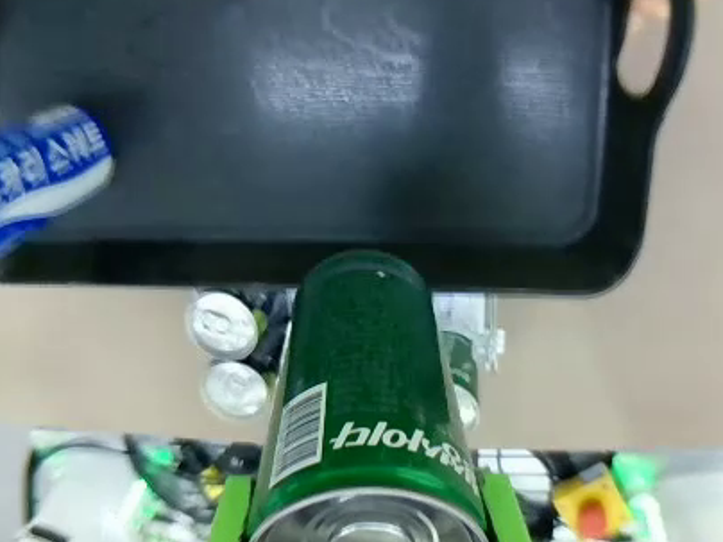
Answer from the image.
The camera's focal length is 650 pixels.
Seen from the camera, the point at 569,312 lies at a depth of 52.8 cm.
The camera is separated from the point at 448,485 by 11.2 cm.
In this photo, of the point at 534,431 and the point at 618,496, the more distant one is the point at 618,496.
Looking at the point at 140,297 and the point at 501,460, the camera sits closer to the point at 140,297.
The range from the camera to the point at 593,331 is 53.1 cm.
